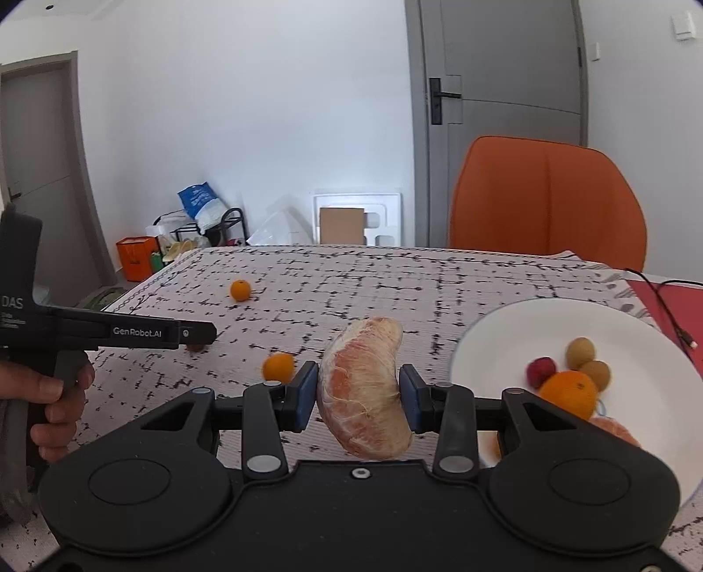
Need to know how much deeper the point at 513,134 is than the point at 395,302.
98.3 centimeters.
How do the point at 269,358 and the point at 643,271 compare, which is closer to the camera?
The point at 269,358.
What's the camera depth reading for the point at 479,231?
59.6 centimeters.
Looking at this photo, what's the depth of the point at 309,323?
30.5 centimeters.
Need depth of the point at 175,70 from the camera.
146.1 centimeters.
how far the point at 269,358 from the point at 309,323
7.1 centimeters.
